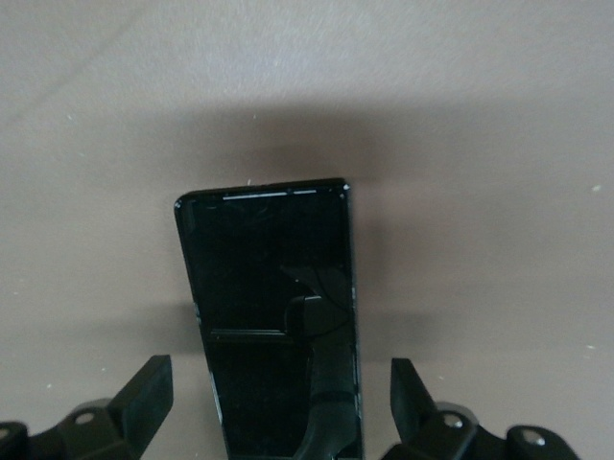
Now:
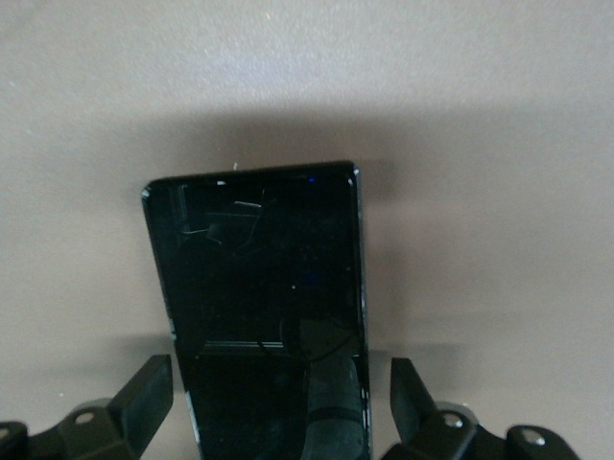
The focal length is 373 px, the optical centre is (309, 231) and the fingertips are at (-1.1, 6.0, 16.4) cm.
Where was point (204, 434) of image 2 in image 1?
[223, 401]
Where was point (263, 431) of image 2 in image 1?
[272, 398]
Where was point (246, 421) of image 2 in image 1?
[257, 390]
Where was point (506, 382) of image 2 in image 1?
[480, 348]
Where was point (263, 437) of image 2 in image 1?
[272, 403]
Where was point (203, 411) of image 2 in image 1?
[222, 381]
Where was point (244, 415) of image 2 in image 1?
[255, 385]
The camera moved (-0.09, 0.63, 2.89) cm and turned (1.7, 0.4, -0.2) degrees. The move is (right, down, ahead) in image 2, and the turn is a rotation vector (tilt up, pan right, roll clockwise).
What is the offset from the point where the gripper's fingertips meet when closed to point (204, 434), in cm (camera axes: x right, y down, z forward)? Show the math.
In image 1: (223, 401)
Lens distortion: small
With the camera's turn undone = (223, 401) rotated by (-1.7, -0.4, 0.2) degrees = (218, 415)
Parallax in y = 415 − 434 = -19 px
Pixels from centre = 415 − 231 = 184 px
Depth = (focal length × move down − pixels from centre × move ahead) / parallax = (373 × 0.63 − 184 × 2.89) / (-19) = (234.99 − 531.76) / (-19) = -296.77 / (-19) = 15.6 cm
Right of the camera = (x − centre x) × depth / focal length = (204 − 309) × 15.6 / 373 = -4.4 cm
Down from the camera = (y − centre y) × depth / focal length = (434 − 231) × 15.6 / 373 = 8.5 cm
From the fingertips = (right, down, depth) − fingertips = (-4.4, 8.5, 15.6) − (-1.1, 6.0, 16.4) = (-3.3, 2.5, -0.8) cm
If I closed now, would that point be between the fingertips? no
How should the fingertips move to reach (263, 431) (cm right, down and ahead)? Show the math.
In image 1: (272, 398)
Lens distortion: small
With the camera's turn undone = (272, 398) rotated by (-1.7, -0.4, 0.2) degrees = (268, 411)
Parallax in y = 411 − 431 = -20 px
Pixels from centre = 411 − 231 = 180 px
Depth = (focal length × move down − pixels from centre × move ahead) / parallax = (373 × 0.63 − 180 × 2.89) / (-20) = (234.99 − 520.2) / (-20) = -285.21 / (-20) = 14.3 cm
Right of the camera = (x − centre x) × depth / focal length = (263 − 309) × 14.3 / 373 = -1.8 cm
Down from the camera = (y − centre y) × depth / focal length = (431 − 231) × 14.3 / 373 = 7.7 cm
From the fingertips = (right, down, depth) − fingertips = (-1.8, 7.7, 14.3) − (-1.1, 6.0, 16.4) = (-0.7, 1.7, -2.1) cm
If I closed now, would that point be between the fingertips? maybe
